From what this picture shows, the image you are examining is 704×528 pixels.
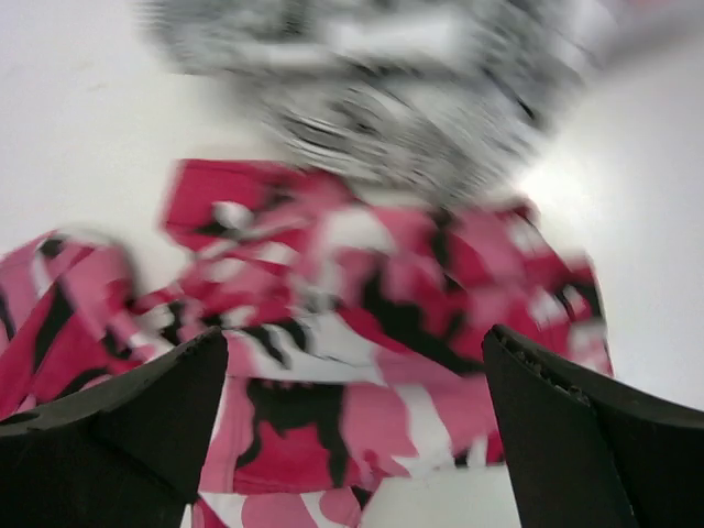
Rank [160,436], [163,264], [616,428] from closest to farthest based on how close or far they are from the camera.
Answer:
[616,428], [160,436], [163,264]

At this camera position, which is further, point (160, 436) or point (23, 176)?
point (23, 176)

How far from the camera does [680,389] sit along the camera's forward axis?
32.5 centimetres

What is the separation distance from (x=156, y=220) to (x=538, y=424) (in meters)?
0.410

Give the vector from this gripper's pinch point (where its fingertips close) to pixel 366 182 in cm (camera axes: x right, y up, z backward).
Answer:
(1.3, 8.3, -15.3)

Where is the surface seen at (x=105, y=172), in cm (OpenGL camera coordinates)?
(-24.4, 9.8, -44.5)

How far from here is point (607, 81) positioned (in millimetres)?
329

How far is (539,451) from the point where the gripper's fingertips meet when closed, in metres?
0.067

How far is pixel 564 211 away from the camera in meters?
0.339

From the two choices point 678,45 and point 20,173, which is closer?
point 678,45

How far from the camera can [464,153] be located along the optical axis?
0.247 metres

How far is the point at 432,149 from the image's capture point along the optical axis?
0.255 meters

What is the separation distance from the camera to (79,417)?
0.259ft

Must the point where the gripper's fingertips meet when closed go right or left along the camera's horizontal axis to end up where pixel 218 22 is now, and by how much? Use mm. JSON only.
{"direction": "left", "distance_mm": 83}

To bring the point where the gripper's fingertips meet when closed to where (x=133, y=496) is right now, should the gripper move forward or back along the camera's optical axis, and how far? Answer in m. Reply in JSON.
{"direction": "back", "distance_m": 0.059}

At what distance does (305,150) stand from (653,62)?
0.263m

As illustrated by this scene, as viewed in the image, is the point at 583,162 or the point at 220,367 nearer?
the point at 220,367

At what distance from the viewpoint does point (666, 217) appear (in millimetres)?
322

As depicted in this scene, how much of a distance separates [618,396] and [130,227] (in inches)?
17.72

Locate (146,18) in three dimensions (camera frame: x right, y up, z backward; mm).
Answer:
(-193, 240, -423)

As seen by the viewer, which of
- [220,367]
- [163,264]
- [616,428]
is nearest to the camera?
[616,428]

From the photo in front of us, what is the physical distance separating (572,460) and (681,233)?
0.311m

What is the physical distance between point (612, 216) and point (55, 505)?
0.365 m

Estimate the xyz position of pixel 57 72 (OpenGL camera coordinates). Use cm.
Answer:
(-29.5, 20.1, -45.2)

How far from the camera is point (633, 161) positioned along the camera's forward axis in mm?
326

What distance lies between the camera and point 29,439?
2.44 inches

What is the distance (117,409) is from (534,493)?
0.097 metres
